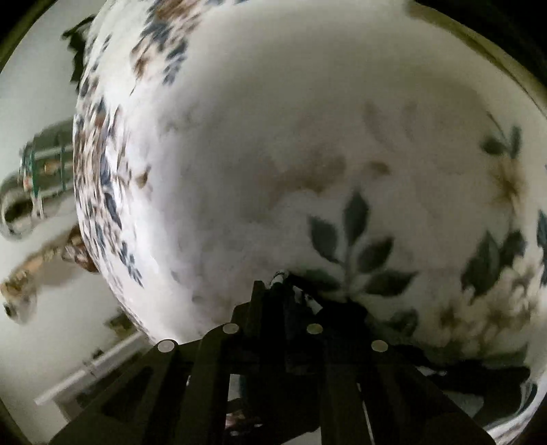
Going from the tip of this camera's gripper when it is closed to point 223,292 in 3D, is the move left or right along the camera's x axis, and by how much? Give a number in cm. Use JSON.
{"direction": "left", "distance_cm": 3.5}

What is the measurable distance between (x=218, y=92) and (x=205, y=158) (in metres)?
0.037

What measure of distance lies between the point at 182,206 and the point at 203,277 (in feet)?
0.165

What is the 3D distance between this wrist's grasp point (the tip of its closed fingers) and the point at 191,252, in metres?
0.062

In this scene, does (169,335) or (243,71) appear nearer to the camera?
(243,71)

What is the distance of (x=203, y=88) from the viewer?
92 mm

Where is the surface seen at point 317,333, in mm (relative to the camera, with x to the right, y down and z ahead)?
(17, 41, 74)

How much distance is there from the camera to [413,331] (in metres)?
0.080

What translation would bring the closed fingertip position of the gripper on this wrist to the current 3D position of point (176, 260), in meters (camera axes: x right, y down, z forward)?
(-0.076, -0.013, 0.017)

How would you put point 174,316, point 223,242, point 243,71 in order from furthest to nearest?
point 174,316
point 223,242
point 243,71

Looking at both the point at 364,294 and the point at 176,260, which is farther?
the point at 176,260

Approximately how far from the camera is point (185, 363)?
0.065 metres

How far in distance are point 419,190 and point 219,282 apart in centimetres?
12.3

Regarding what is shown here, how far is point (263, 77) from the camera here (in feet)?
0.253

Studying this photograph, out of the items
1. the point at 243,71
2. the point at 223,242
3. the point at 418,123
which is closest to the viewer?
the point at 418,123

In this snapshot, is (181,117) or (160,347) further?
(181,117)

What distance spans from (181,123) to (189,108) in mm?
11

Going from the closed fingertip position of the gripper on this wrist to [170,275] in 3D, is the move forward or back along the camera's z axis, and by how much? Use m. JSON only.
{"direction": "forward", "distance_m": 0.030}

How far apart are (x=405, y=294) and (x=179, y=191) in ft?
0.456

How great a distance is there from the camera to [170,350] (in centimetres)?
6.6

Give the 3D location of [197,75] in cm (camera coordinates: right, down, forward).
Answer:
(-4.5, -8.9, 9.1)

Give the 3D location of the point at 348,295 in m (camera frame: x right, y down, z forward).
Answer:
(0.036, 0.032, 0.092)

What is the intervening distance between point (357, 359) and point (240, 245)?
0.265ft

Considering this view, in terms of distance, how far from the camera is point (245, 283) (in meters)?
0.120

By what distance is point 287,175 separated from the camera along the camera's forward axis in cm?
8.9

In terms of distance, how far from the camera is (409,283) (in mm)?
77

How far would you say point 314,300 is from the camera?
0.097 m
